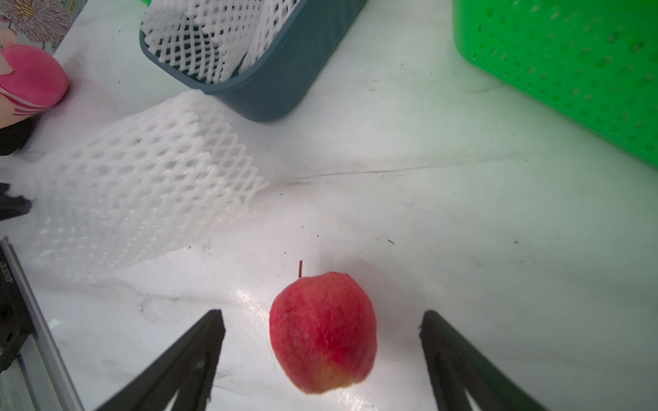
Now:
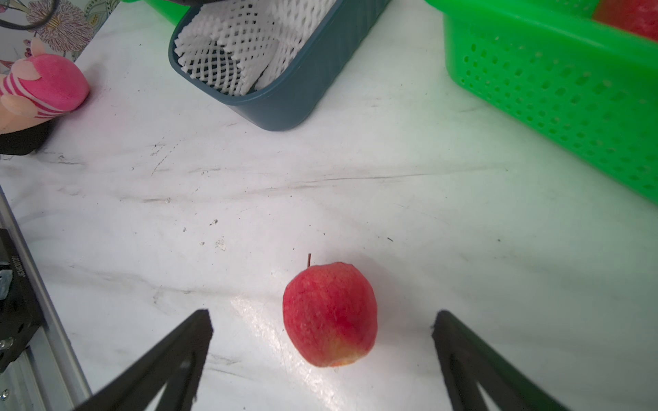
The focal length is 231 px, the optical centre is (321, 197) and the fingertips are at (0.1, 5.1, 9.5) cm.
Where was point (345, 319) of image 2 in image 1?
[338, 344]
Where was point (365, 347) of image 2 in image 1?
[362, 373]
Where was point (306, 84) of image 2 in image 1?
[294, 65]
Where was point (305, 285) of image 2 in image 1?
[293, 303]
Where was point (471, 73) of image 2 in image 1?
[485, 46]
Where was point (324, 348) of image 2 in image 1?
[314, 377]
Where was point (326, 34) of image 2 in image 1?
[315, 3]
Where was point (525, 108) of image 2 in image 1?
[551, 86]
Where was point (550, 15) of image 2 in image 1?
out of view
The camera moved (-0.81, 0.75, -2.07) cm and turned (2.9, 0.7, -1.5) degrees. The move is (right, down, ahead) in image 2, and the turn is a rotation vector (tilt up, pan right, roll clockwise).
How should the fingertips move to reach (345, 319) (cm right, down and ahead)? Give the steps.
Match in image 1: (338, 344)
Lens distortion: small
Without the rotation = (338, 344) rotated by (-2.9, -0.7, 1.5) degrees = (332, 361)
Disparity in y = 361 − 319 = 42 px
Pixels from centre = 361 − 197 = 164 px
Depth = (focal length × move down − pixels from centre × move ahead) / disparity = (231 × 0.75 − 164 × (-2.07)) / 42 = (173.25 − (-339.48)) / 42 = 512.73 / 42 = 12.2 cm
Right of the camera ≈ 1.2 cm
Down from the camera ≈ 6.0 cm
Offset = (right, down, depth) − fingertips = (1.2, 6.0, 12.2) − (0.1, 5.1, 9.5) = (1.1, 0.9, 2.7) cm
Is that point where the fingertips would close? no
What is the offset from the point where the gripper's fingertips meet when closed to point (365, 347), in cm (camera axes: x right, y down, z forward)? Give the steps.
Match in image 1: (362, 373)
Lens distortion: small
Without the rotation = (362, 373) rotated by (-2.9, -0.7, 1.5) degrees = (356, 393)
Disparity in y = 393 − 347 = 46 px
Pixels from centre = 393 − 197 = 196 px
Depth = (focal length × move down − pixels from centre × move ahead) / disparity = (231 × 0.75 − 196 × (-2.07)) / 46 = (173.25 − (-405.72)) / 46 = 578.97 / 46 = 12.6 cm
Right of the camera ≈ 2.4 cm
Down from the camera ≈ 7.7 cm
Offset = (right, down, depth) − fingertips = (2.4, 7.7, 12.6) − (0.1, 5.1, 9.5) = (2.3, 2.6, 3.1) cm
Is that point where the fingertips would close? no
